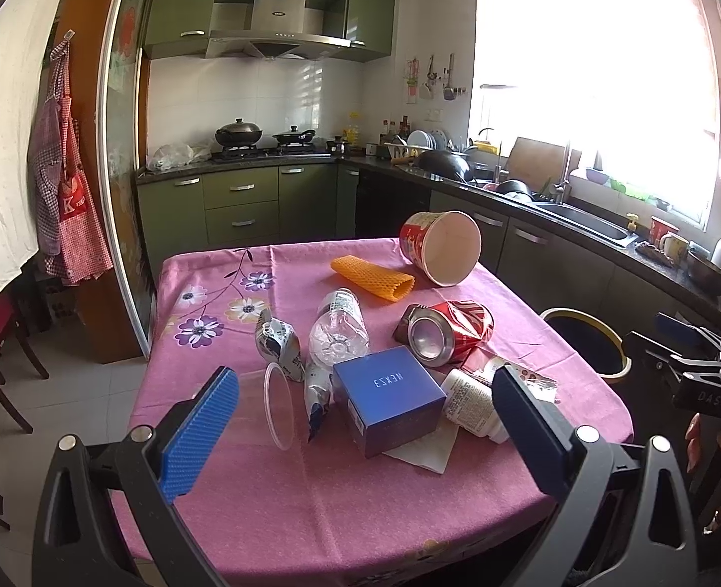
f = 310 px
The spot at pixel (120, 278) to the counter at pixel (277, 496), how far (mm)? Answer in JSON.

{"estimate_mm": 1226}

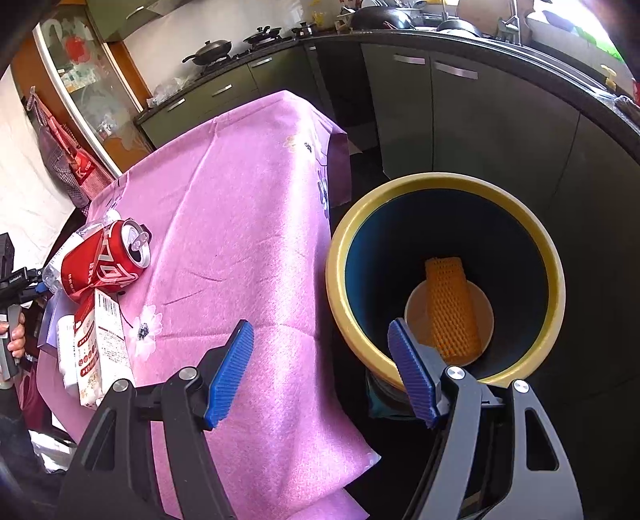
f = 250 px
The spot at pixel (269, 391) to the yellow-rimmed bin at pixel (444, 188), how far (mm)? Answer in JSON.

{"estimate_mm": 260}

